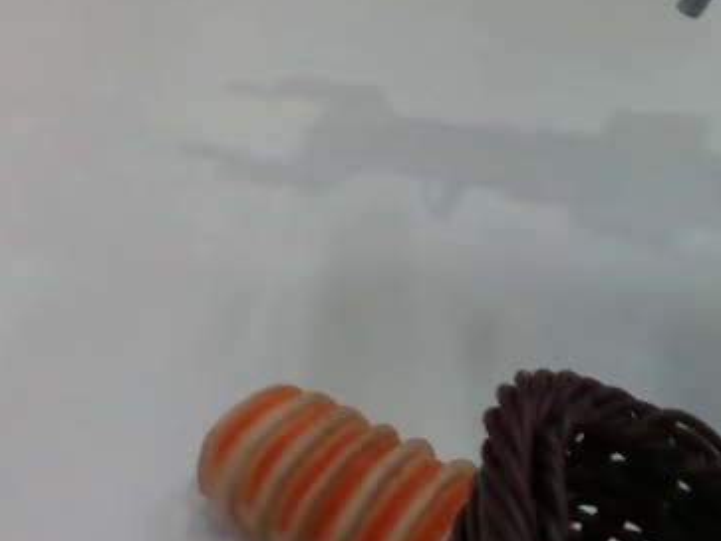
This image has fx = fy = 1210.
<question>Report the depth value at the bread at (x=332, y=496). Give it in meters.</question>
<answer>0.452 metres</answer>
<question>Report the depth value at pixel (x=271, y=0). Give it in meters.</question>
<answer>0.874 metres</answer>
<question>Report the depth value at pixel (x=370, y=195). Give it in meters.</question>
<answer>0.688 metres</answer>
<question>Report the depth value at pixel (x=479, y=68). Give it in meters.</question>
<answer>0.782 metres</answer>
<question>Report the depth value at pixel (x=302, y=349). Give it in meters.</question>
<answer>0.594 metres</answer>
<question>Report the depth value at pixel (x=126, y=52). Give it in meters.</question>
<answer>0.833 metres</answer>
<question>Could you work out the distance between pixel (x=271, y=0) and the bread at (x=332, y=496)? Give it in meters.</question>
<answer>0.507 metres</answer>
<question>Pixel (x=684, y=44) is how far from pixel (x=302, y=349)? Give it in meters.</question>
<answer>0.346 metres</answer>
